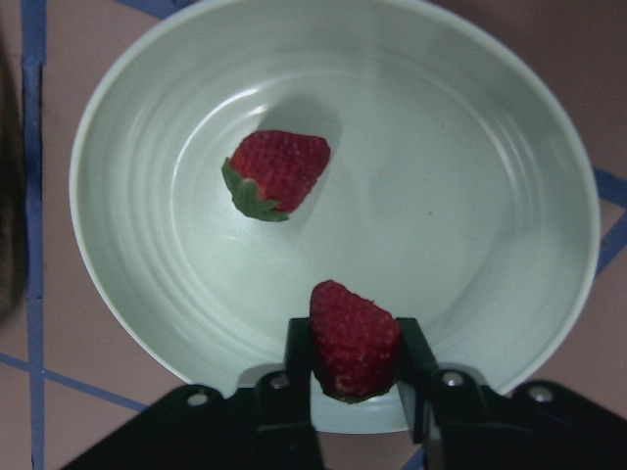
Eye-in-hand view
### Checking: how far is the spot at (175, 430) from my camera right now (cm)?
9.4

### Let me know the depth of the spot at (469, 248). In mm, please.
185

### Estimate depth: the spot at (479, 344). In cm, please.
20.1

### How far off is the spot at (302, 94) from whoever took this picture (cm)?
16.1

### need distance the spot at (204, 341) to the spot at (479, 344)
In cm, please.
12.9

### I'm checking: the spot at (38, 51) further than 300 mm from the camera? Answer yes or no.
No

